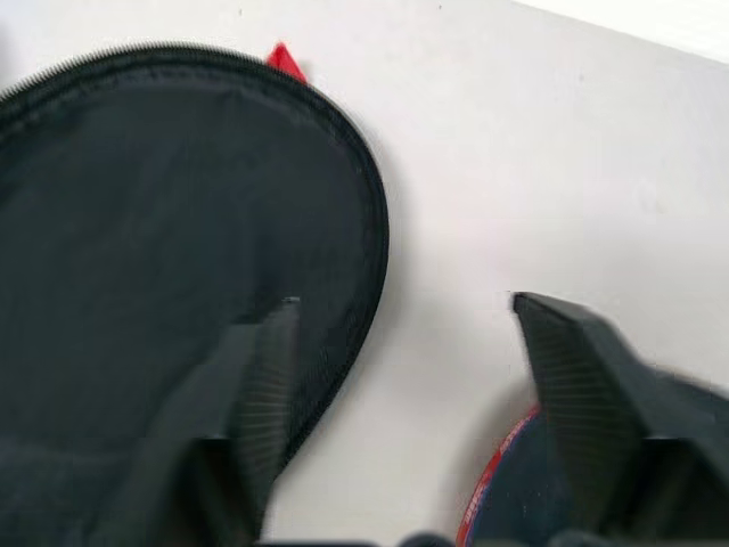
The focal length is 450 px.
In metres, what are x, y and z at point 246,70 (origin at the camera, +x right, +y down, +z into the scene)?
(-0.060, -0.109, 0.240)

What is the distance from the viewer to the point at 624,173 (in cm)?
26.9

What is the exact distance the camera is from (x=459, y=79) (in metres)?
0.281

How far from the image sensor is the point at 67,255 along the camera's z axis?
194 mm

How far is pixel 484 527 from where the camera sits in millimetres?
170

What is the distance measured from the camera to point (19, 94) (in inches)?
8.55

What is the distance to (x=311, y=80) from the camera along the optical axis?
0.848 ft

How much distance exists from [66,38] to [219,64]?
8.9cm

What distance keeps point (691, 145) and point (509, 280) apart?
0.606ft

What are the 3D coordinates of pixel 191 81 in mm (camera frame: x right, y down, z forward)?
(-89, -103, 239)

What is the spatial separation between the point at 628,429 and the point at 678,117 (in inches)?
12.75

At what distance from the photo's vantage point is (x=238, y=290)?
0.196m

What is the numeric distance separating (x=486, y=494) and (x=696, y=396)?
0.365ft

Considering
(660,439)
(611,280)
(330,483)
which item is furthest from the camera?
(611,280)

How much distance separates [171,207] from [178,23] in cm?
13.0

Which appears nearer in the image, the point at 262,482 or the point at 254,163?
the point at 262,482

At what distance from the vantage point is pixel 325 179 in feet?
0.733

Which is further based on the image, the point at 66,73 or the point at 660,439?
the point at 66,73

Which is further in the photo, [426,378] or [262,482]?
[426,378]

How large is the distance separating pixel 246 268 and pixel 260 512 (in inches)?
5.46

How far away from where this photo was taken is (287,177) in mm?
222

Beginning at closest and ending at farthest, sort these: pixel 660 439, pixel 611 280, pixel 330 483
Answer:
1. pixel 660 439
2. pixel 330 483
3. pixel 611 280

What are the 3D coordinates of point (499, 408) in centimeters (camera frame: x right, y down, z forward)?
(6.1, 5.8, 19.3)
